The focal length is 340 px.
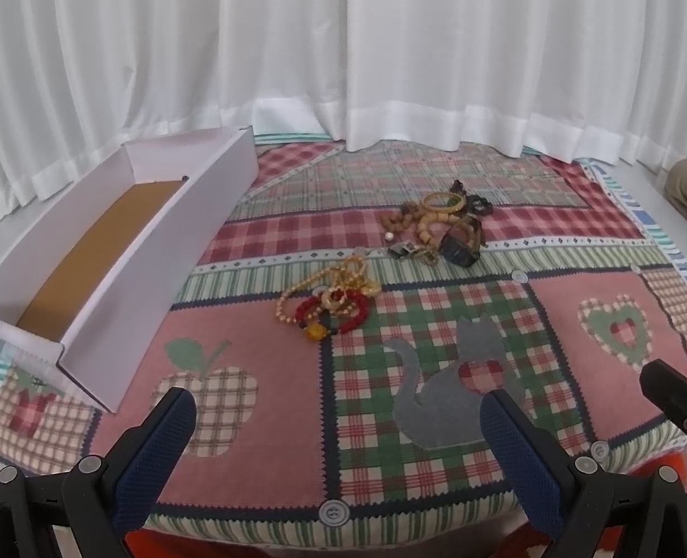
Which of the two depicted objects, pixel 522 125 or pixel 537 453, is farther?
pixel 522 125

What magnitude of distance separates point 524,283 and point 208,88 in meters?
0.720

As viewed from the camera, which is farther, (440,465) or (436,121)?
(436,121)

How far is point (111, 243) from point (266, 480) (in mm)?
457

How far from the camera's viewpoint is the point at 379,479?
0.749 feet

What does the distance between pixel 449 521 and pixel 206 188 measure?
0.463 metres

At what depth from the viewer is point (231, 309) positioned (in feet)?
1.198

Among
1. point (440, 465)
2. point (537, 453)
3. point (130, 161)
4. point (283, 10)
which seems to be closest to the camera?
point (537, 453)

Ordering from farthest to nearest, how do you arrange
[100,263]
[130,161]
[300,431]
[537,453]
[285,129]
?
1. [285,129]
2. [130,161]
3. [100,263]
4. [300,431]
5. [537,453]

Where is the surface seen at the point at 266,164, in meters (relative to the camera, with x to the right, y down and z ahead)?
(-0.149, -0.223, 0.626)

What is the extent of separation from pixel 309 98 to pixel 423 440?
0.680 meters

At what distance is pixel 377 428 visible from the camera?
0.260 metres

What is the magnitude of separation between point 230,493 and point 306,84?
0.722 metres

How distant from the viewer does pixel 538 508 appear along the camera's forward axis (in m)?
0.059

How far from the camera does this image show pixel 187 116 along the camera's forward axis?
651 mm

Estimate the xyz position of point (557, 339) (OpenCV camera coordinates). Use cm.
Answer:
(23.5, 6.3, 31.7)

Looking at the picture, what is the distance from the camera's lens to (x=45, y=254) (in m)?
0.404

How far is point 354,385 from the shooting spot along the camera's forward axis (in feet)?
0.968

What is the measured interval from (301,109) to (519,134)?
18.56 inches

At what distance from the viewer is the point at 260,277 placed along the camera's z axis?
1.316 feet

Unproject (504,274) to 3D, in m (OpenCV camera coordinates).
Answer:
(0.200, -0.007, 0.391)

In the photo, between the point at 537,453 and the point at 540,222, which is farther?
the point at 540,222

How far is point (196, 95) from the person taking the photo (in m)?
0.630
